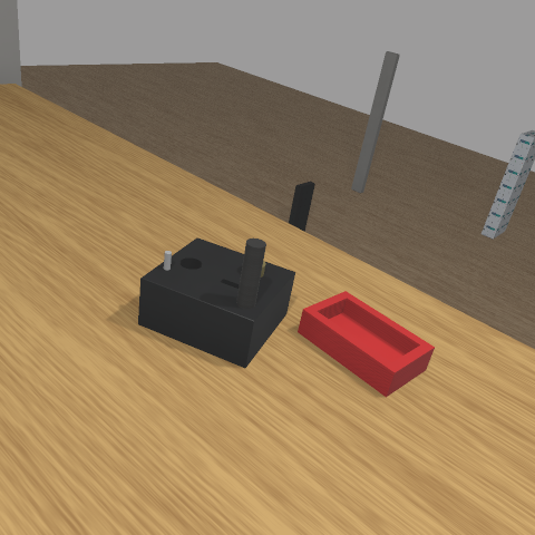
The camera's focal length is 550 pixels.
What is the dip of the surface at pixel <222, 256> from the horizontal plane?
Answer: about 0°
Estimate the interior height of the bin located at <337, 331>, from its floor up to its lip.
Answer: about 1.6 cm
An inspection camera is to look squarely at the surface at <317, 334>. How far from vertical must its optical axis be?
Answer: about 90°
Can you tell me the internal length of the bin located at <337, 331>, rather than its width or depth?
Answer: about 7.9 cm
